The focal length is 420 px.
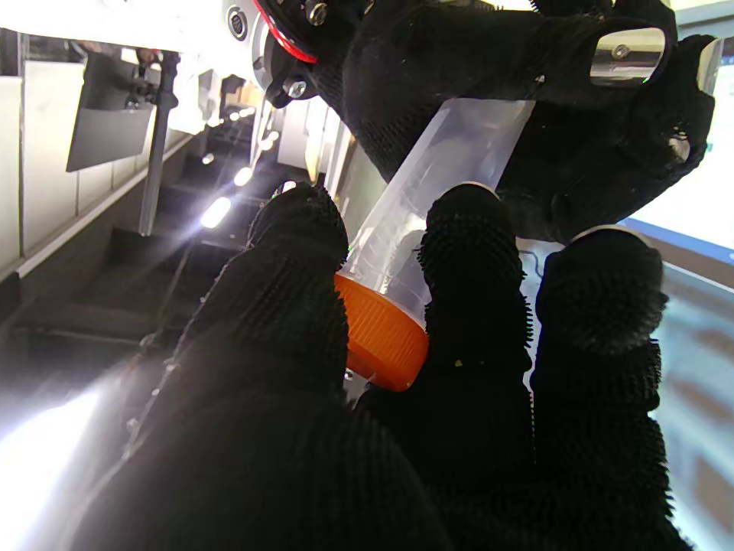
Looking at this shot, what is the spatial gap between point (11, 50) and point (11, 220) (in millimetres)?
1168

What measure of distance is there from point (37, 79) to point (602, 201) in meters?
4.062

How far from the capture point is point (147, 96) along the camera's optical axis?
1180 millimetres

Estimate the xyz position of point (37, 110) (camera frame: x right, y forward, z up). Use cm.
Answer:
(-242.6, 315.1, 121.4)

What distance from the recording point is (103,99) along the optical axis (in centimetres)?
99.1

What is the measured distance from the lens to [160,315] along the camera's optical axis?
3.774 m

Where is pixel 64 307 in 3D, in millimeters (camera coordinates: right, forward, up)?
(-2527, 3587, -265)

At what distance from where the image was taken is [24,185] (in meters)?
3.226

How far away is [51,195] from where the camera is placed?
141.25 inches

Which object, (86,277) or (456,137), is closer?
(456,137)

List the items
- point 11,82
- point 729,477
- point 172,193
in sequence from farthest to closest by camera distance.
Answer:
point 172,193 > point 11,82 > point 729,477

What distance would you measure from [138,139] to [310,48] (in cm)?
127.6

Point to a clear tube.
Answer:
(436, 175)

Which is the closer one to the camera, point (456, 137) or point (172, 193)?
point (456, 137)

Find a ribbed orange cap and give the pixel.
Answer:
[380, 337]

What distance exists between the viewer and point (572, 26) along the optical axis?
0.094 m

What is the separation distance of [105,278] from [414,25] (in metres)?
4.722

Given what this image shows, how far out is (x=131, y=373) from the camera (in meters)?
3.233

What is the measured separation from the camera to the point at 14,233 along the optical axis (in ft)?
10.681
